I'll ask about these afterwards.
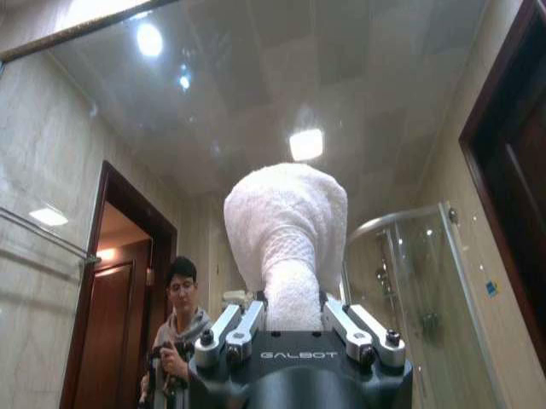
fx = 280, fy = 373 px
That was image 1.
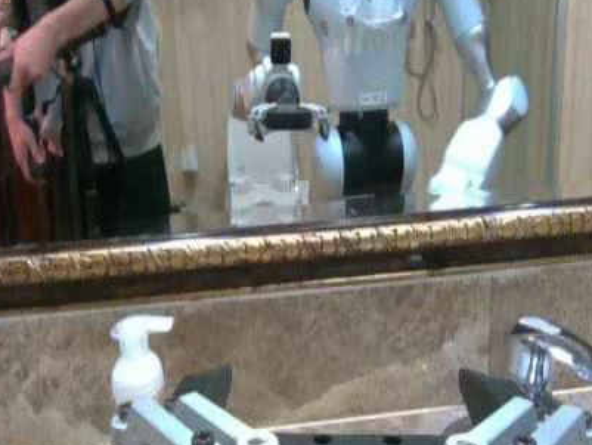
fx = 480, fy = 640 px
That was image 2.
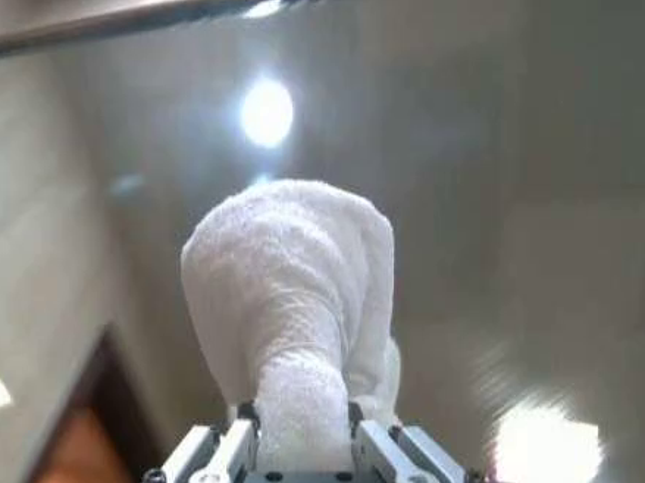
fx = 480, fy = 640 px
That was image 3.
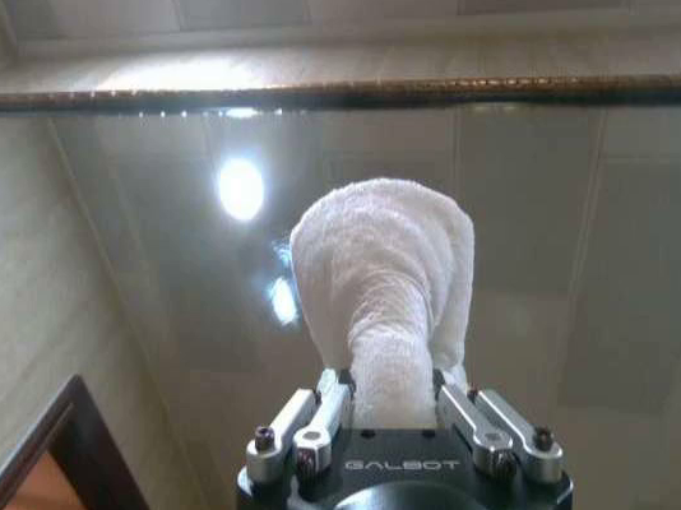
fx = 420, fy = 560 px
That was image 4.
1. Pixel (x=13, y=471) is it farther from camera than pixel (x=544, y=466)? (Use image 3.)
No.
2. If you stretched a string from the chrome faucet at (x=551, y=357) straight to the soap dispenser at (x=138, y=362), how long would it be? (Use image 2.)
Best guess: 0.35 m.
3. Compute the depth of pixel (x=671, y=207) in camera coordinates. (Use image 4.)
Looks like 0.85 m.
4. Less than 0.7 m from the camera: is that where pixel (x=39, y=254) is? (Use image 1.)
No.
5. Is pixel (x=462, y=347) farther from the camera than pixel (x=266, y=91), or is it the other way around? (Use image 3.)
Pixel (x=462, y=347).
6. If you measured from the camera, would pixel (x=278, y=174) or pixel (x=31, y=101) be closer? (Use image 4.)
Pixel (x=31, y=101), it seems.
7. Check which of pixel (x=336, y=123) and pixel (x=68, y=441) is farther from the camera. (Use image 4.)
pixel (x=68, y=441)
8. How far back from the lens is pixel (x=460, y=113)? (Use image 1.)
It's 1.81 m away.
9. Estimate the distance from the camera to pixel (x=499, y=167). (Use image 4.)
The depth is 0.89 m.
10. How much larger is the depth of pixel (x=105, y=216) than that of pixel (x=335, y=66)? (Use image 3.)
0.23 m, approximately.
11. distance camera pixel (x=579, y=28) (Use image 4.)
0.73 m, roughly.
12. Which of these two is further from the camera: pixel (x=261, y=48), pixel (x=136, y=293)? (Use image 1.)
Pixel (x=136, y=293) sits farther back.
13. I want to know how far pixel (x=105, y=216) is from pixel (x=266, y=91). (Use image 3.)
roughly 0.55 m
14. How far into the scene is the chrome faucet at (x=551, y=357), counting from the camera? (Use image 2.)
Maybe 0.40 m.
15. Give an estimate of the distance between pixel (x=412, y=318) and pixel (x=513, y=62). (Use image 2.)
About 2.19 m.
